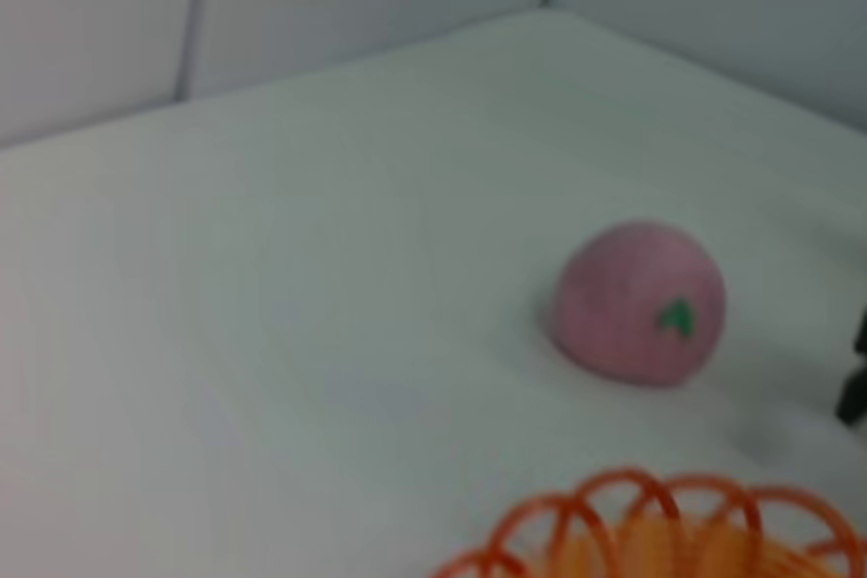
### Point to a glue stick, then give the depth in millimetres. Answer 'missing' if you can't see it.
missing

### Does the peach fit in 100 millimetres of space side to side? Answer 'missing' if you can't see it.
Yes

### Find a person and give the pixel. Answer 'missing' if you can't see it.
missing

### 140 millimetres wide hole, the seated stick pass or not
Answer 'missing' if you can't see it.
missing

